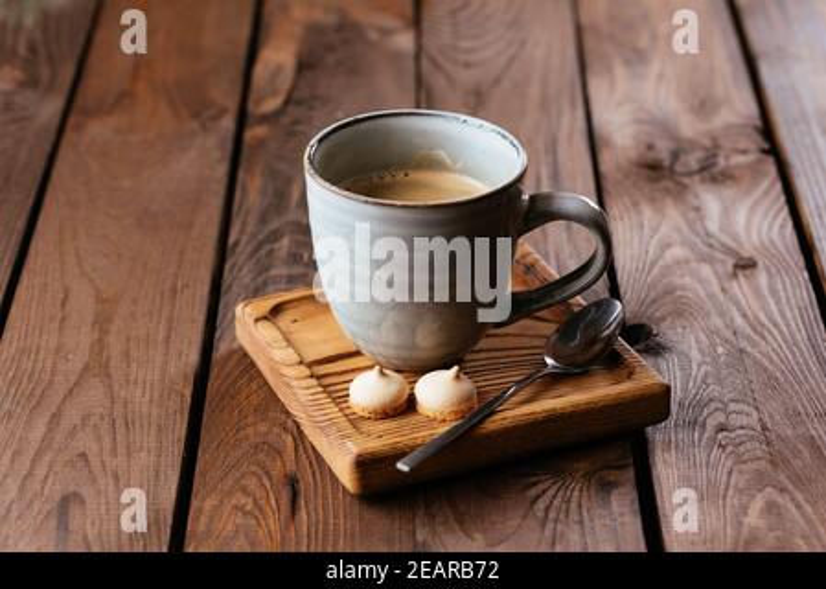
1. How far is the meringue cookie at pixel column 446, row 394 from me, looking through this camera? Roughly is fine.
877 mm
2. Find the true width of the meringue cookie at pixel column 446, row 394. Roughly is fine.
23 mm
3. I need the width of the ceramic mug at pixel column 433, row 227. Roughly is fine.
120 mm
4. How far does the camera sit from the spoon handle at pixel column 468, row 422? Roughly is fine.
869 mm
